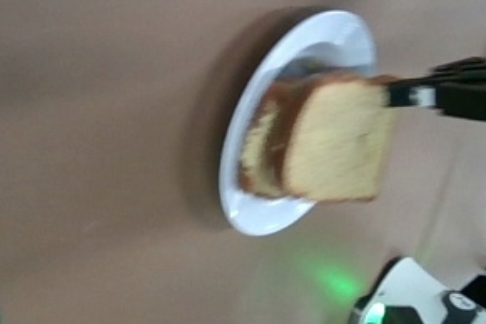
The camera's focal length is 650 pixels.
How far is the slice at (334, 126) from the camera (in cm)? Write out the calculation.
Actual size ≈ 11.4 cm
Endpoints: (320, 201), (345, 73)
Apparent size = √((345 − 320)² + (201 − 73)²) = 130 px
Depth = focal length × actual size / apparent size = 650 × 11.4 / 130 = 57.0 cm
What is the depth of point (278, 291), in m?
0.76
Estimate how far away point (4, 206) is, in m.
0.41
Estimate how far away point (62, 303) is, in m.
0.48
